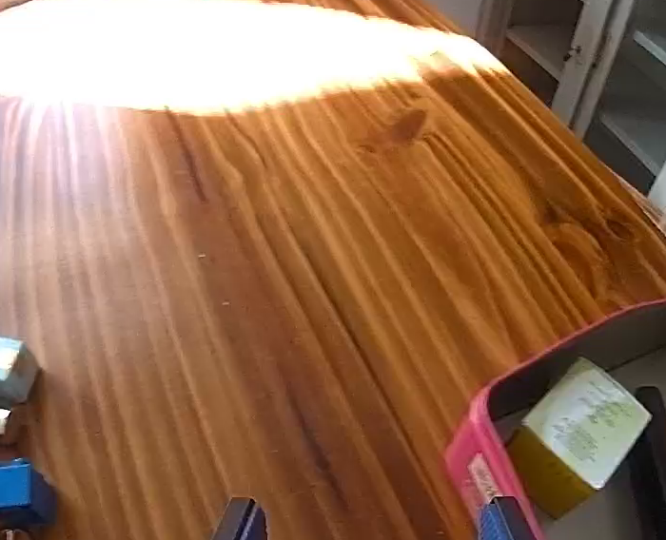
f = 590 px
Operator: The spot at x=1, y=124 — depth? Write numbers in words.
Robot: forty-three centimetres
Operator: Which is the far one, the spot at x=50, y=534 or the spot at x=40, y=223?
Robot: the spot at x=40, y=223
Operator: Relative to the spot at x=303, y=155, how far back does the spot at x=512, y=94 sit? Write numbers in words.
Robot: seven centimetres
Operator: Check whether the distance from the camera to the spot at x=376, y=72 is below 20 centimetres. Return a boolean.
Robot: false
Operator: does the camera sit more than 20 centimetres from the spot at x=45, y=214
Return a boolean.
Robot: true
